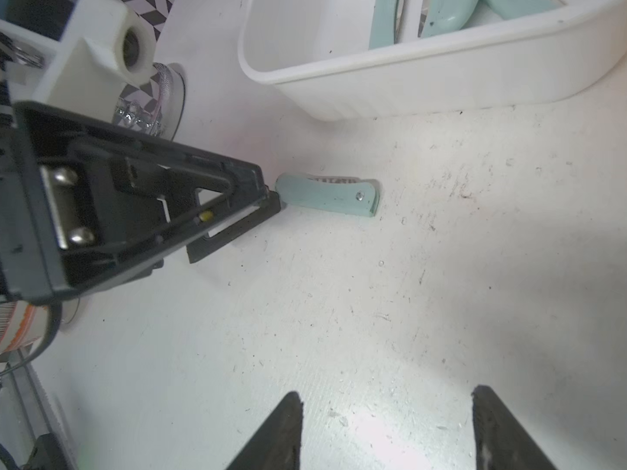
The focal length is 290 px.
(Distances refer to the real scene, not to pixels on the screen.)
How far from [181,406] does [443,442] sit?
0.693 ft

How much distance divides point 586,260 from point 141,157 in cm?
20.4

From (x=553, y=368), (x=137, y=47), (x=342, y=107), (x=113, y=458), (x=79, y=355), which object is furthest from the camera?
(x=79, y=355)

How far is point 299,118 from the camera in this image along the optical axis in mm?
254

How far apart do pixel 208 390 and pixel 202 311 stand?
60 mm

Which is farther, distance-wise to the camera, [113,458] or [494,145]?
[113,458]

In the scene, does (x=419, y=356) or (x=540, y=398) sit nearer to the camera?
(x=540, y=398)

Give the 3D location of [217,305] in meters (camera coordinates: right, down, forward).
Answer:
(-0.077, 0.056, 0.259)

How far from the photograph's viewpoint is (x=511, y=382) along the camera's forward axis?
12.6 centimetres

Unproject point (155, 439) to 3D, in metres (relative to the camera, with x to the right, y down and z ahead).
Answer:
(-0.129, 0.161, 0.266)

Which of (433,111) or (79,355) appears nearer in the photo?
(433,111)

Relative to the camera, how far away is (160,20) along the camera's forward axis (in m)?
0.529

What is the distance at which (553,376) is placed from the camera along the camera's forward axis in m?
0.117

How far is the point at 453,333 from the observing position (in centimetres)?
14.6

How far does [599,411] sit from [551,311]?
0.040 m

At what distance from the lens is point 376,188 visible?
0.636ft

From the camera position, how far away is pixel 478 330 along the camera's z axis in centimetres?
13.9

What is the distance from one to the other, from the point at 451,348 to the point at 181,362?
0.226 meters

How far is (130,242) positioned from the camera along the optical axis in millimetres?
132

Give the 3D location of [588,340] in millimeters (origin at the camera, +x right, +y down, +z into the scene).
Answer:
(122, 44, 112)

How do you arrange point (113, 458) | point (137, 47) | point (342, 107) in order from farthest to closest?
point (113, 458) > point (342, 107) > point (137, 47)

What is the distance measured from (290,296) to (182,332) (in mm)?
122

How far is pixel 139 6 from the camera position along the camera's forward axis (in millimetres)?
509
